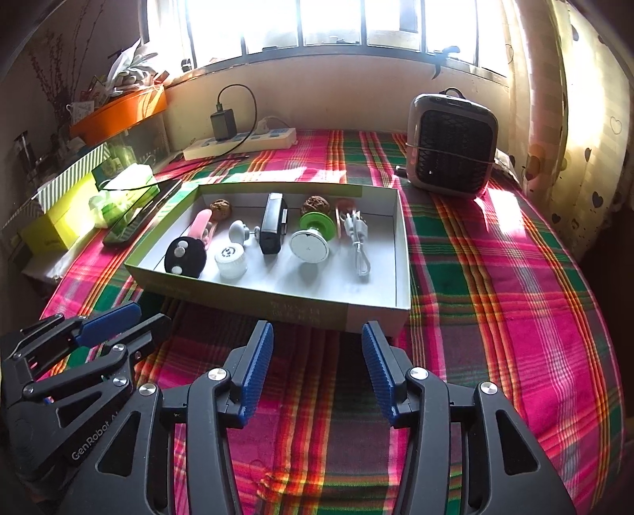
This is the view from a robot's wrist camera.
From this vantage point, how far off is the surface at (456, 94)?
~0.233 meters
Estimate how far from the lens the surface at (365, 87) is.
~0.430 meters
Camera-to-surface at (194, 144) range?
~0.473 meters
